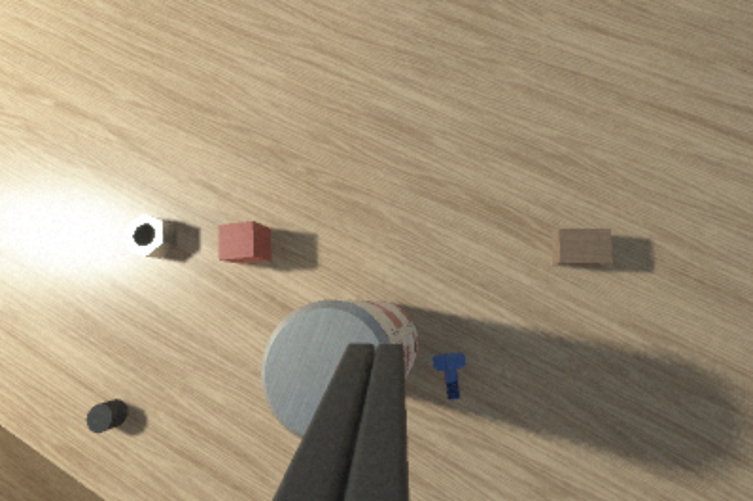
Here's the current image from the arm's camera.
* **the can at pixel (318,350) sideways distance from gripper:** 1.5 in left
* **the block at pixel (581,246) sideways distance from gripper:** 5.0 in right
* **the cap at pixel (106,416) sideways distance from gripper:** 9.2 in left
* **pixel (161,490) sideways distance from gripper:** 7.6 in left
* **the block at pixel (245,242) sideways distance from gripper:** 5.0 in left
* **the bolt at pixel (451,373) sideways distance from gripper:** 1.3 in right
